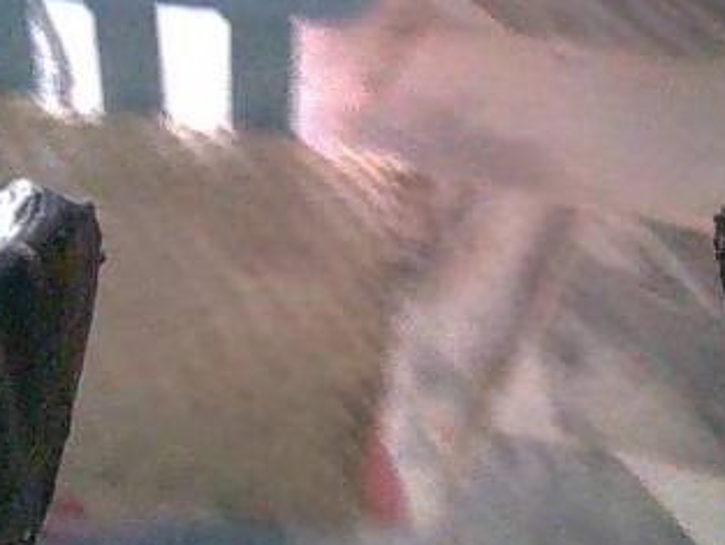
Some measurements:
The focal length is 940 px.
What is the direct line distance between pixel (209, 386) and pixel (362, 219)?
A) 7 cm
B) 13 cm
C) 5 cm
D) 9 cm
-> B)
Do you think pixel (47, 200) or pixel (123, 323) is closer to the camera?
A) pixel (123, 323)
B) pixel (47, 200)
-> B)
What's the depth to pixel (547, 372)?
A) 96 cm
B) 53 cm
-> A)
